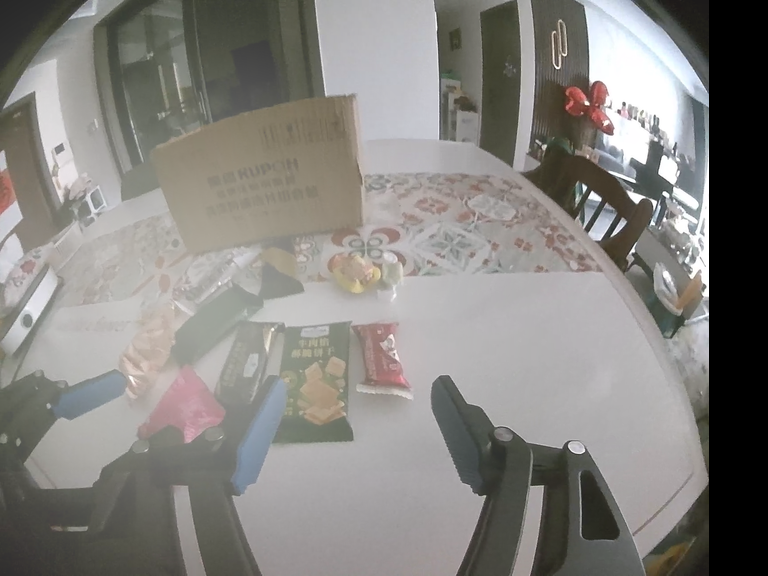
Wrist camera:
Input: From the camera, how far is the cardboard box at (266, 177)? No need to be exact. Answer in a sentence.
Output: The range from the camera to the cardboard box at (266, 177) is 24 cm.
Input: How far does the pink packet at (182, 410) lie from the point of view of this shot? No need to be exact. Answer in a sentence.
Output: The photo places the pink packet at (182, 410) at a depth of 14 cm.
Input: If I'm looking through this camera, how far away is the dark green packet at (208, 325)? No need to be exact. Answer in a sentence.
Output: From the viewpoint of this photo, the dark green packet at (208, 325) is 20 cm away.
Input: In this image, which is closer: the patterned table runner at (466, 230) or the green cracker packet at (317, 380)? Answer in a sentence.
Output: Of the patterned table runner at (466, 230) and the green cracker packet at (317, 380), the one in front from the camera's view is the green cracker packet.
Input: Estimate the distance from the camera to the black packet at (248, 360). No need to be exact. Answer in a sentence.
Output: Looking through the camera, the black packet at (248, 360) is about 18 cm away.
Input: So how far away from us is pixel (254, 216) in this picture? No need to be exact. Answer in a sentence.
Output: The distance between the camera and pixel (254, 216) comes out to 28 cm.
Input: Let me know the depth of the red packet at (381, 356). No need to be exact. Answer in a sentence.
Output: Along the camera's viewing axis, the red packet at (381, 356) is 17 cm out.
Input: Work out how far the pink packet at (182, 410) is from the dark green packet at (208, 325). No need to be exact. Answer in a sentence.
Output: The Euclidean distance from the pink packet at (182, 410) to the dark green packet at (208, 325) measures 8 cm.
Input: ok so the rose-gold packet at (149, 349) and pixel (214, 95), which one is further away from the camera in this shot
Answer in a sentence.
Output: Of the rose-gold packet at (149, 349) and pixel (214, 95), the one sitting further away is pixel (214, 95).
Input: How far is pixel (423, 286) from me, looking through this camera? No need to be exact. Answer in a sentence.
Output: From the viewpoint of this photo, pixel (423, 286) is 23 cm away.
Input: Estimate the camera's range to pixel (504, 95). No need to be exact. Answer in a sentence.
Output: Pixel (504, 95) sits 194 cm from the camera.
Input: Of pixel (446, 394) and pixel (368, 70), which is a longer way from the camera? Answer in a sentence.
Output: As for pixel (446, 394) and pixel (368, 70), the farther away is pixel (368, 70).
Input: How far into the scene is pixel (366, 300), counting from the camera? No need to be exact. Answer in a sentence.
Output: The range from the camera to pixel (366, 300) is 22 cm.
